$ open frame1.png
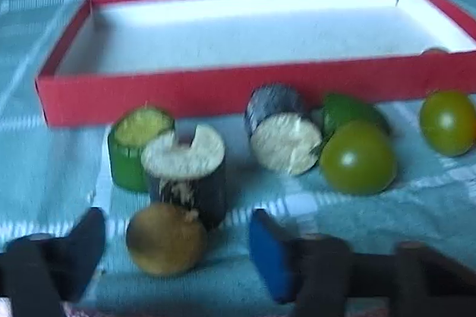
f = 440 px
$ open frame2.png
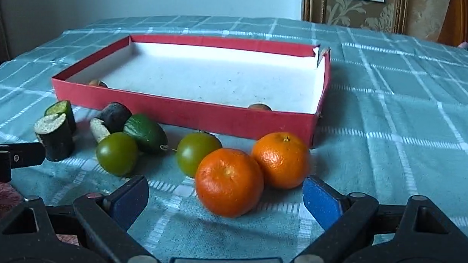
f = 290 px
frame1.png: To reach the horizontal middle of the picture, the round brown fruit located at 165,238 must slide right.
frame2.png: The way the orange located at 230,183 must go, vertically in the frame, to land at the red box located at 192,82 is up.
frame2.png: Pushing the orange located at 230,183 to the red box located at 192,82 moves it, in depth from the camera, farther
